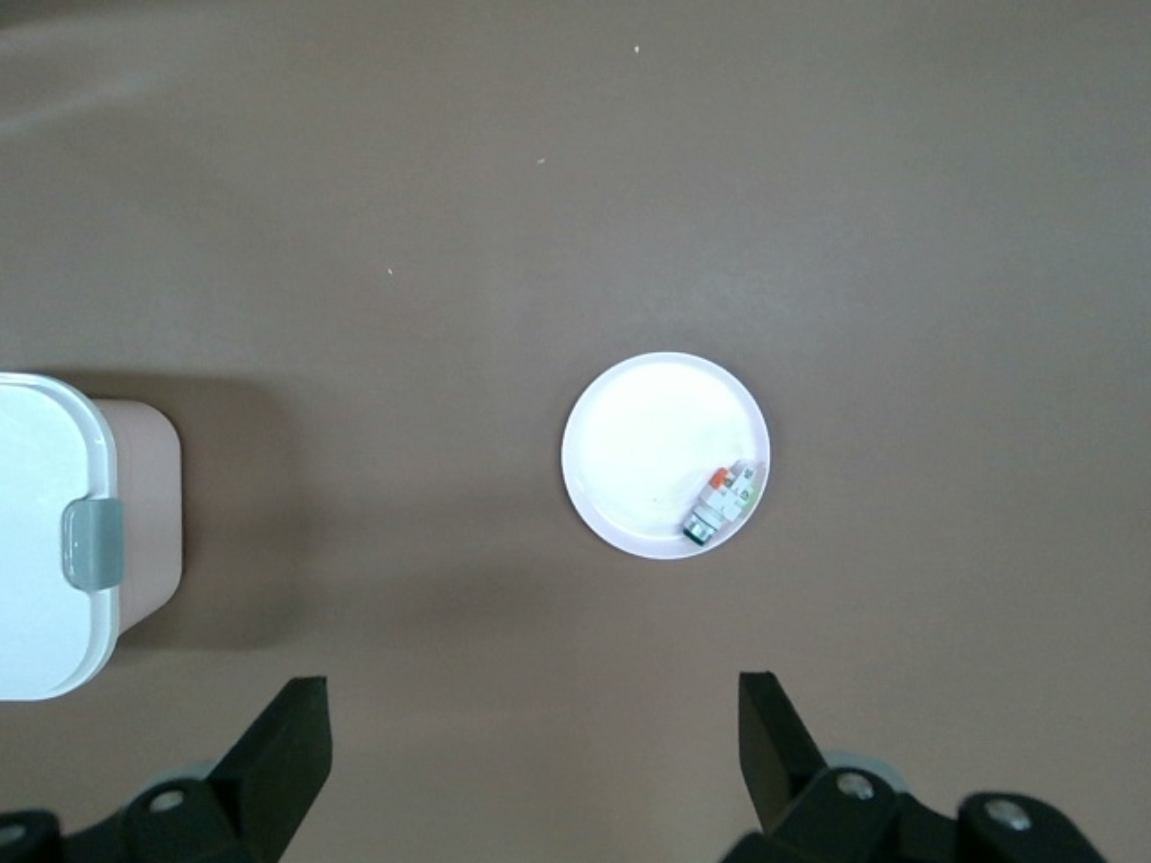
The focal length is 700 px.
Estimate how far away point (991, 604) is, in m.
0.638
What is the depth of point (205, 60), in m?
0.616
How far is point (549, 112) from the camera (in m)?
0.615
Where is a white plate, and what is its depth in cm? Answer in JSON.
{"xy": [660, 421], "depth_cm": 62.9}
